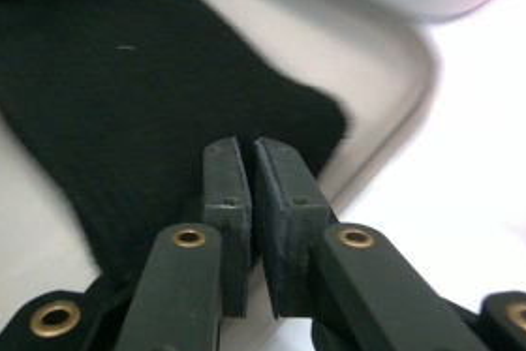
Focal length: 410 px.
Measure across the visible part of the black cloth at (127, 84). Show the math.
Real size ≈ 8.1 cm
Endpoints: (29, 150), (223, 21)
Apparent size = √((223 − 29)² + (150 − 21)²) = 233 px
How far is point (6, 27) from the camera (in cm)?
14.9
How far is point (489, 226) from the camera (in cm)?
12.0
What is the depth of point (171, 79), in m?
0.126
